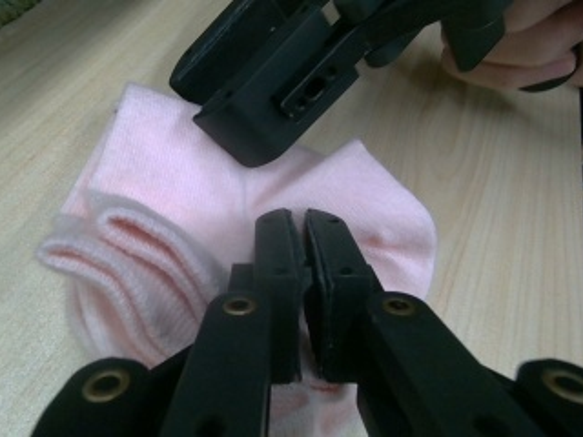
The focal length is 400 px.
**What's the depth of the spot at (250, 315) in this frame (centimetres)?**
Around 6.4 centimetres.

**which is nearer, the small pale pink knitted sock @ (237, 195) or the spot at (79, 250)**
The spot at (79, 250) is nearer the lens.

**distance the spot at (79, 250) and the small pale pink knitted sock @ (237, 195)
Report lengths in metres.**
It comes to 0.040 metres.

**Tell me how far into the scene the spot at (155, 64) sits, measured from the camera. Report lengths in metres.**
0.133 metres.

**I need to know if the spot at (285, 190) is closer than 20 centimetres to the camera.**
yes

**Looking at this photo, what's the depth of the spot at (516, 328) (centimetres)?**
Depth: 14.2 centimetres.

